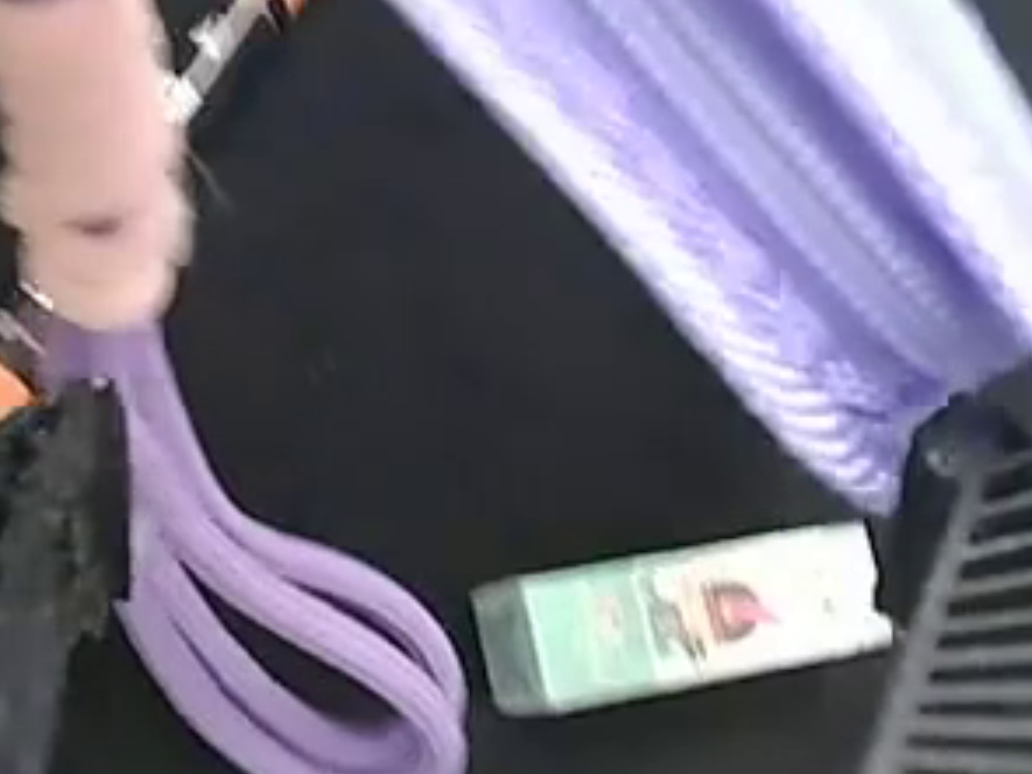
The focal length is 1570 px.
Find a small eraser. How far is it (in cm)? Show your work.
Location: (708, 614)
Edge pixels: (671, 550), (695, 687)
Apparent span = sqrt((695 - 671)^2 + (687 - 550)^2) = 139 px
Actual span ≈ 1.9 cm
Depth = focal length * actual span / apparent span = 1570 * 1.9 / 139 = 21.5 cm
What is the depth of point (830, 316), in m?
0.14
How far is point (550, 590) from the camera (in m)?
0.21
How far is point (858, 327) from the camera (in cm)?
13.6
